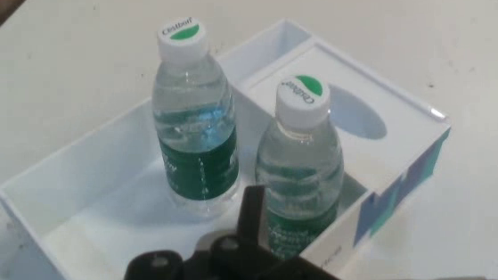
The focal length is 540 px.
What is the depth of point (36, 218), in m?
0.430
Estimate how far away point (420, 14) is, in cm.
69.5
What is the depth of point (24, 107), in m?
0.556
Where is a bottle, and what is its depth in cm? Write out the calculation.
Location: (299, 167)
Endpoints: (255, 174), (342, 157)
Apparent span = √((342 − 255)² + (174 − 157)²) = 89 px
Real span ≈ 5.8 cm
Depth = focal length × real span ÷ apparent span = 540 × 5.8 ÷ 89 = 35.2 cm
